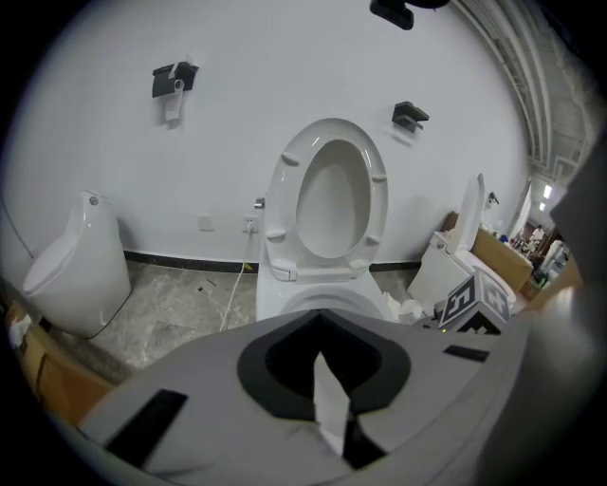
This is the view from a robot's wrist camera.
What distance separates pixel (430, 168) from the camera? Approximately 70.1 centimetres.
What is the Euclidean distance between pixel (366, 264) and pixel (319, 302)? Approximately 20.4 centimetres.
distance from camera to pixel (321, 186)? Approximately 38.6 centimetres.
the depth at pixel (379, 210)? Approximately 39.1 centimetres.
How far does pixel (319, 302) lie from the point of view of this shot? Approximately 46.4 centimetres.
Report the depth value at pixel (426, 218). Approximately 90.4 centimetres.
